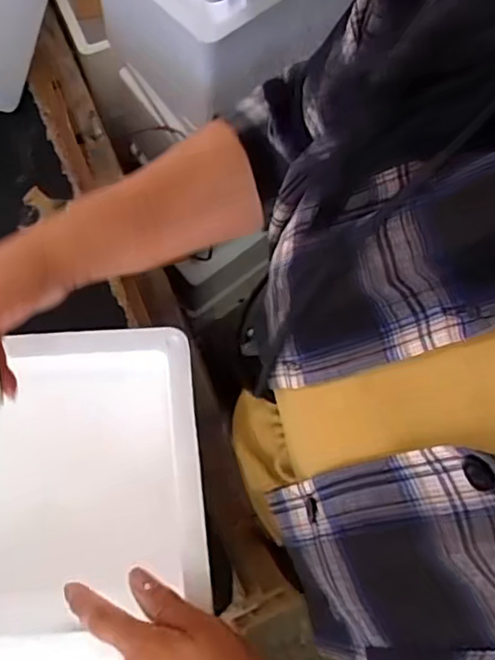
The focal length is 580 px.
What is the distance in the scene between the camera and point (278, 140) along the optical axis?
0.388 metres

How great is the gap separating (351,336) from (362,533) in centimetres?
8.6

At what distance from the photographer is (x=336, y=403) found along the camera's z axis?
31.5cm

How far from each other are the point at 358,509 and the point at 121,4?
601 millimetres

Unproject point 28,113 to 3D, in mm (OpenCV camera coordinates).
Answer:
(-283, -280, 678)

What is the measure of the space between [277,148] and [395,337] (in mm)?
174

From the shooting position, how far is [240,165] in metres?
0.394

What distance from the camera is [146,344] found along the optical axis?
47.4 centimetres

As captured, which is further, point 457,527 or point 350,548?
point 350,548

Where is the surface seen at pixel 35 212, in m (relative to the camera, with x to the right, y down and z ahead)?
(-0.257, -0.142, 0.652)

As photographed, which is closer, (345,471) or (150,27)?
(345,471)

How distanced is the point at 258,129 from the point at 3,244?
19.1 cm

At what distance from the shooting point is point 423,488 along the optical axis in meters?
0.272

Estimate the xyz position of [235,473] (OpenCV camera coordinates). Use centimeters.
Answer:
(-2.2, 16.1, 72.8)

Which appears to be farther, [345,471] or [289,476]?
[289,476]

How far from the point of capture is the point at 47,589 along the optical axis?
22.24 inches

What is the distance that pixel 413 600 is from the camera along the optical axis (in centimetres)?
27.3

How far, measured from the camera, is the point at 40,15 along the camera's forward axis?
73.2cm

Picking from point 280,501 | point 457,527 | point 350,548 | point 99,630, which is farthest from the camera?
point 99,630

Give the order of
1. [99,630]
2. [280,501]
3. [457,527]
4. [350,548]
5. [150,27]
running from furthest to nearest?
[150,27] > [99,630] > [280,501] > [350,548] > [457,527]

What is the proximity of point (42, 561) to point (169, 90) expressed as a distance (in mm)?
551

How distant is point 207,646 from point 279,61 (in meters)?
0.603

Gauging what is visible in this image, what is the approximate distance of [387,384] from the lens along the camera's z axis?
285 mm
